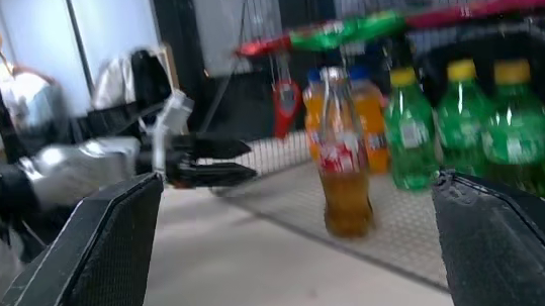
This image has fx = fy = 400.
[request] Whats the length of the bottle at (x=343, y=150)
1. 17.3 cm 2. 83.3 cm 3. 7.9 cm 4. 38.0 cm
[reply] 1
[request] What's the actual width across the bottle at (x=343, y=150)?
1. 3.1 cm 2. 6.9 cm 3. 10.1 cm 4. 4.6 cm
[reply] 4
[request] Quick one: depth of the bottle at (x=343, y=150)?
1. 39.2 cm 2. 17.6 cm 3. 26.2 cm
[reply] 1
